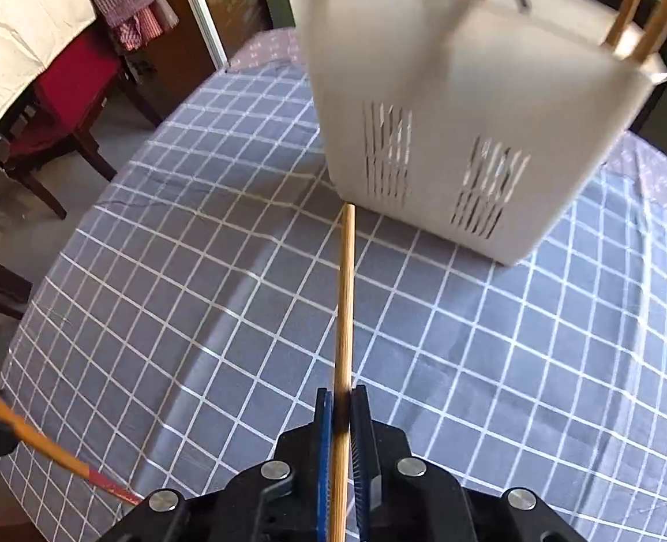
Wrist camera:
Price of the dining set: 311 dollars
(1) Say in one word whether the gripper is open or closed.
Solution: Closed
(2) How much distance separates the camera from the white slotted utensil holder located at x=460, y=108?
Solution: Approx. 12.7 cm
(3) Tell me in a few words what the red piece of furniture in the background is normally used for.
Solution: Sitting on
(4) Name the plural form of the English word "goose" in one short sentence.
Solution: The plural of "goose" is "geese".
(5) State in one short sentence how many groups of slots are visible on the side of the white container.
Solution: There are two groups of slots.
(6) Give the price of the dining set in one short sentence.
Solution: The dining set costs 311 dollars.
